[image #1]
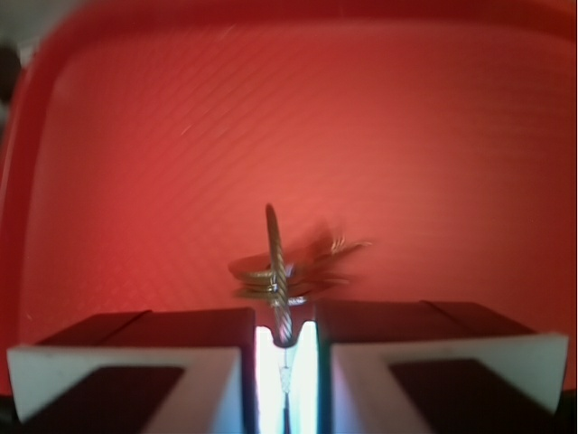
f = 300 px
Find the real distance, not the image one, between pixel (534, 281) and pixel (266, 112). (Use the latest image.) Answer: They're about 143 mm apart.
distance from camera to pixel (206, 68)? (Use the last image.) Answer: Depth: 152 mm.
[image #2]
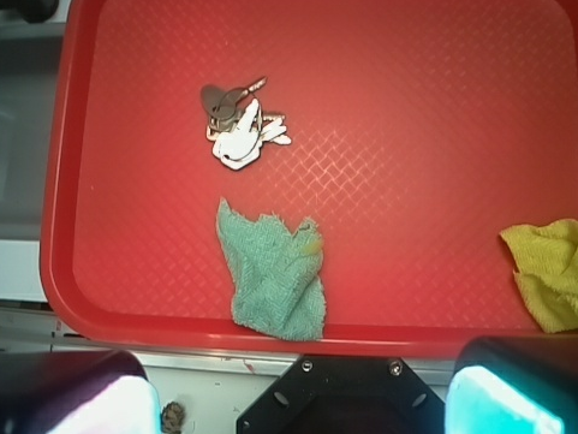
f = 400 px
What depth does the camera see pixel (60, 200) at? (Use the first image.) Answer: I'd estimate 160 mm.
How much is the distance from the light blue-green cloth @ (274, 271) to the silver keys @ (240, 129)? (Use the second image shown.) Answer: 106 mm
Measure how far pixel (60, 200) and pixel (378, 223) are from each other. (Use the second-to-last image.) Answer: That's roughly 169 mm.
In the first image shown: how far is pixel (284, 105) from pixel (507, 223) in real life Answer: They're about 114 mm apart.
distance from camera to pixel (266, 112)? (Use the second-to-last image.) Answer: 145 mm or so.
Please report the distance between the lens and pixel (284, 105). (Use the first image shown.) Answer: Approximately 144 mm.
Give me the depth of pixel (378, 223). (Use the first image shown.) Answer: Depth: 132 mm.
